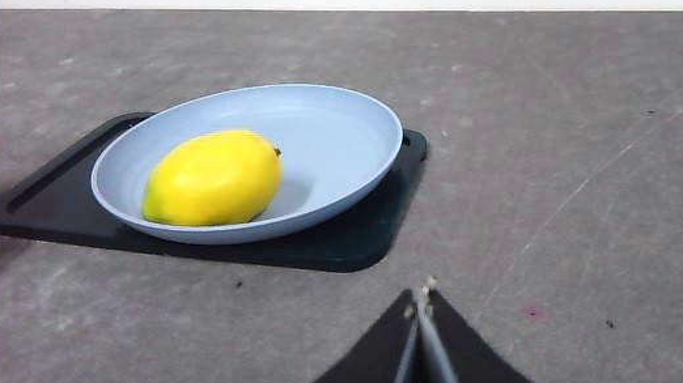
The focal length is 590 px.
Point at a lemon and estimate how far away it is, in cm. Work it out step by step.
Position in the image: (219, 178)
Edge pixels: (211, 133), (211, 224)
Size in pixels = 224 - 133 = 91 px
Real size ≈ 5.4 cm
Depth = focal length · real size / size in pixels = 590 · 5.4 / 91 = 35.0 cm
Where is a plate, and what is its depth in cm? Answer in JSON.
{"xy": [338, 136], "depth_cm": 44.0}
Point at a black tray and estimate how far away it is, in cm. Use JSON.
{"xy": [52, 205], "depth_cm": 39.6}
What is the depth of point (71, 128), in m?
0.508
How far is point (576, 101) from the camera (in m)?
0.510
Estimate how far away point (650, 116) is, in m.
0.476
